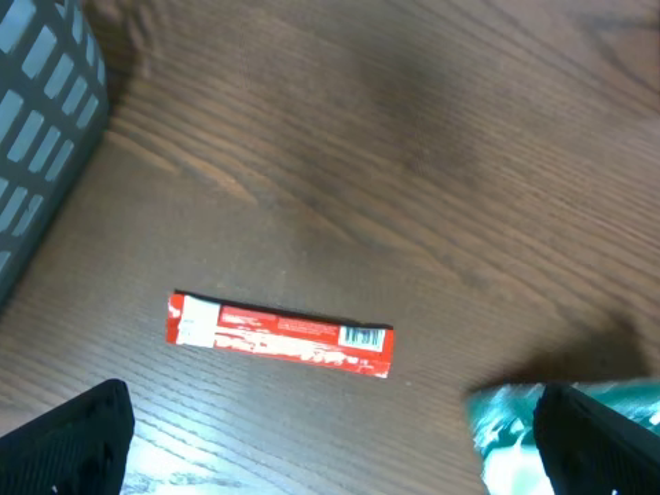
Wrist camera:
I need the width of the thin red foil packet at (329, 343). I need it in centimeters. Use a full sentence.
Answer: Width-wise, the thin red foil packet at (329, 343) comes in at 3.2 centimeters.
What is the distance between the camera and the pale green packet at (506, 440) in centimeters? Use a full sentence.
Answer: The distance from the camera to the pale green packet at (506, 440) is 31.0 centimeters.
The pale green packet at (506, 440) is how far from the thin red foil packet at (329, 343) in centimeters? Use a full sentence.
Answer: distance from the thin red foil packet at (329, 343) to the pale green packet at (506, 440) is roughly 14.1 centimeters
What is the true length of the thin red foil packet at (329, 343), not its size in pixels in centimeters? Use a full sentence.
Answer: The true length of the thin red foil packet at (329, 343), not its pixel size, is 16.0 centimeters.
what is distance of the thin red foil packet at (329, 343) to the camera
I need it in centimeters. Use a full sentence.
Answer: Relative to the camera, the thin red foil packet at (329, 343) sits at a depth of 31.8 centimeters.
